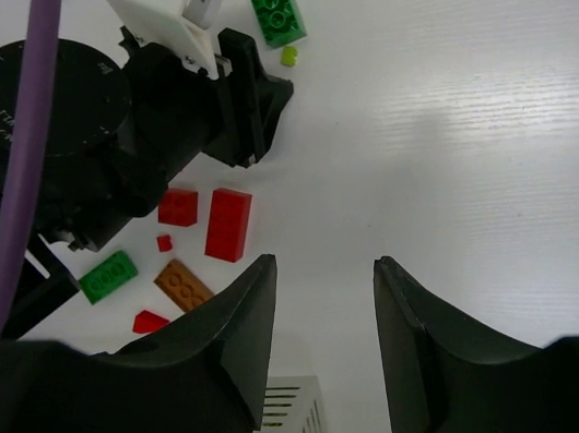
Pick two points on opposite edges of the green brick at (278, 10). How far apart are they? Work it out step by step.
Actual size ~ 3.4 cm
Opposite edges: (258, 19), (296, 4)
Size in pixels = sqrt((296 - 258)**2 + (19 - 4)**2) = 41 px
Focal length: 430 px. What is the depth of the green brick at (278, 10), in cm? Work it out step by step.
Distance from the camera = focal length * actual size / size in pixels = 430 * 3.4 / 41 = 35.7 cm
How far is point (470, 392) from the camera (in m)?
0.051
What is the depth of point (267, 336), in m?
0.125
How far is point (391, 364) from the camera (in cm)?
11.2
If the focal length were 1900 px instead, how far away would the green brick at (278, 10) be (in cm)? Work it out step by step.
Distance from the camera = focal length * actual size / size in pixels = 1900 * 3.4 / 41 = 157.6 cm
